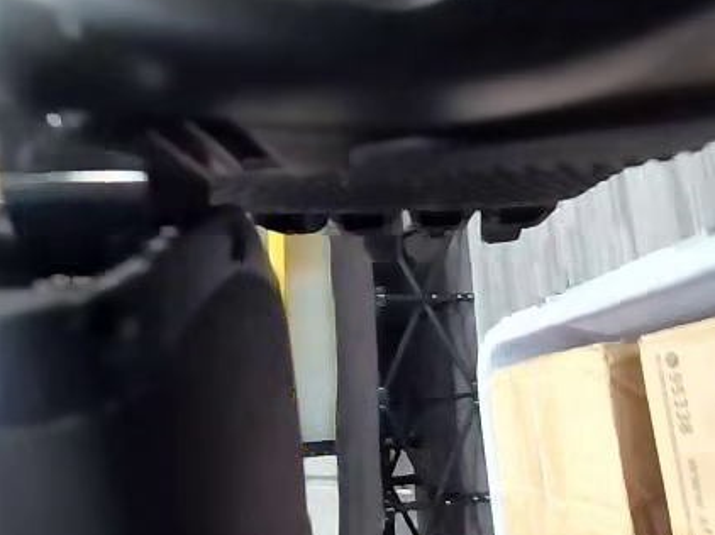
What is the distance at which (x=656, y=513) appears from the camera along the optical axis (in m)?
0.285

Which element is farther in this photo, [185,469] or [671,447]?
[671,447]

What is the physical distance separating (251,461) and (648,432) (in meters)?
0.311

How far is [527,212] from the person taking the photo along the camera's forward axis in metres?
0.100

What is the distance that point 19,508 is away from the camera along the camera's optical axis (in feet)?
0.146

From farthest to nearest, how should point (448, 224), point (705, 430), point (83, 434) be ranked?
point (705, 430)
point (448, 224)
point (83, 434)

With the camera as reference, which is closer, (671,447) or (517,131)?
(517,131)

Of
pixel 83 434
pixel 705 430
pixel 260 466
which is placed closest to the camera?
pixel 83 434

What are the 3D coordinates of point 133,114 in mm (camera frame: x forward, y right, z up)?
(55, -23, 15)

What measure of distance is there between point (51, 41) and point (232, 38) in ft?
0.057

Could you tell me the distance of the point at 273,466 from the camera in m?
0.069

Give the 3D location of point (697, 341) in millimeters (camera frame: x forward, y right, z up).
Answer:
(283, 189, -42)

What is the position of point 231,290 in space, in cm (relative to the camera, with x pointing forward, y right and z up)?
(6.2, -1.5, -0.3)

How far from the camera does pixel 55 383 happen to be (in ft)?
0.142

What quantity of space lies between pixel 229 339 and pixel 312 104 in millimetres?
28

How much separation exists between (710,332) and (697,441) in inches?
2.36

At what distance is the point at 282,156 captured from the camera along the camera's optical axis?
0.062 metres

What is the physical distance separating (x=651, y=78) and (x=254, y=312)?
5.1cm

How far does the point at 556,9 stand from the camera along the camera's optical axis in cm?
4.7

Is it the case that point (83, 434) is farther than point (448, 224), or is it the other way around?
point (448, 224)

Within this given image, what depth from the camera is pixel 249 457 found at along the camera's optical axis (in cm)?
6.4

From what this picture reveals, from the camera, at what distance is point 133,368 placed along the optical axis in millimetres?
48

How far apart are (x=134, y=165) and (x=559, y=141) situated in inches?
1.82
